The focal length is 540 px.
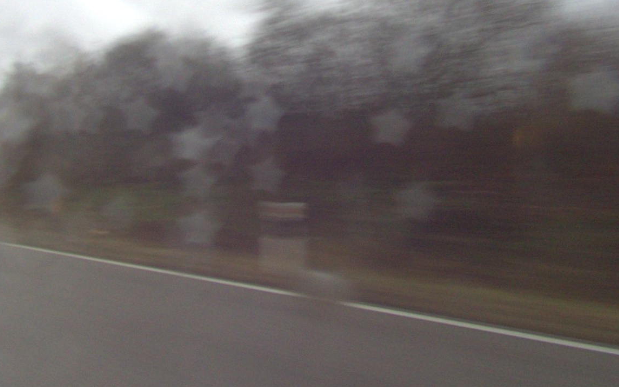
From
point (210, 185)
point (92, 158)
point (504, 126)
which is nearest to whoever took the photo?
point (504, 126)

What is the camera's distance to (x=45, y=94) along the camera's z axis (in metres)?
21.1

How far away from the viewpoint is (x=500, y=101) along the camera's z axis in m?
10.7

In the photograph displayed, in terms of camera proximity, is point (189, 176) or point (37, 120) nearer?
point (189, 176)

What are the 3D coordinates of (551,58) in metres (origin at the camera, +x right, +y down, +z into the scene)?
(4.19, -2.33, 10.16)

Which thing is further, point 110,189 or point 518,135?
point 110,189

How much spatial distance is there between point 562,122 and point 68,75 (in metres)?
16.1

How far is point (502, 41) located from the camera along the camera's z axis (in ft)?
39.9

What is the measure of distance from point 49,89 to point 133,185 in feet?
23.0

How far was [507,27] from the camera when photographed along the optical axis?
10615 millimetres

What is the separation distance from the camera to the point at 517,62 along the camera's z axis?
9.95 metres

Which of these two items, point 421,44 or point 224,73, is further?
point 224,73

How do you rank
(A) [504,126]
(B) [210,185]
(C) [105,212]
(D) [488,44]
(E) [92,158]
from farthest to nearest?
(E) [92,158] > (C) [105,212] > (B) [210,185] > (D) [488,44] > (A) [504,126]

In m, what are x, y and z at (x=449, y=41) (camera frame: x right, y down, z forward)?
(2.57, -2.78, 10.50)

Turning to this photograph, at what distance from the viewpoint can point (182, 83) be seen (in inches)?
569

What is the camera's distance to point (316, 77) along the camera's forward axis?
1270 cm

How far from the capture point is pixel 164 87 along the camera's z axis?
48.3ft

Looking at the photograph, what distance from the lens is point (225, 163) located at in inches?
528

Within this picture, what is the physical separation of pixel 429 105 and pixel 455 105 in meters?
0.48

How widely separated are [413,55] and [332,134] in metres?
2.35

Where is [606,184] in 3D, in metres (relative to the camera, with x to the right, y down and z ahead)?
(4.44, -0.15, 9.00)

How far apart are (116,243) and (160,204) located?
250cm

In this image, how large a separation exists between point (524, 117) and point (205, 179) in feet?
24.5
